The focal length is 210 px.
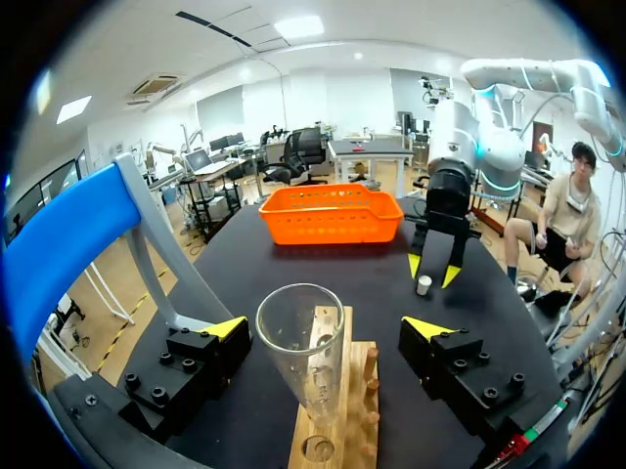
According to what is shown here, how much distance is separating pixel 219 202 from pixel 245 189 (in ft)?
4.34

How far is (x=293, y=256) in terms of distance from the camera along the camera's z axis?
41.8cm

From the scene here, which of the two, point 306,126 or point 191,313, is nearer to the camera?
point 191,313

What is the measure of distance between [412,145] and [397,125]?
828mm

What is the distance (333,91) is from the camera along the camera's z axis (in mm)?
3921

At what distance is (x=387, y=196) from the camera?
48.4 centimetres

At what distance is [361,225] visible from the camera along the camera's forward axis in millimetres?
404

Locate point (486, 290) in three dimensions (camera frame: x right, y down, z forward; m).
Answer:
(0.293, 0.083, 0.281)

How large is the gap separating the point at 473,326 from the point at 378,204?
369mm

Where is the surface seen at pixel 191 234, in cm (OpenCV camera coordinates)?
(-170.3, -13.5, 229.4)

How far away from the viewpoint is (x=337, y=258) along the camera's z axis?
403mm

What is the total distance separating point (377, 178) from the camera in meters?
3.41

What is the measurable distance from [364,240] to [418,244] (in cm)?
14.4

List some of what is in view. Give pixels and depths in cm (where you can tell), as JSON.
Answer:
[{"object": "stopper", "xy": [424, 285], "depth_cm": 28.7}, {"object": "clear test tube", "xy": [300, 337]}]

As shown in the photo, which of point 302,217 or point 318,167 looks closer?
point 302,217

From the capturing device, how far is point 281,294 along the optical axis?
3.96 inches

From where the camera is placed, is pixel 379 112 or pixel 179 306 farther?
pixel 379 112

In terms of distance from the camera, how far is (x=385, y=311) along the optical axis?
0.935 feet
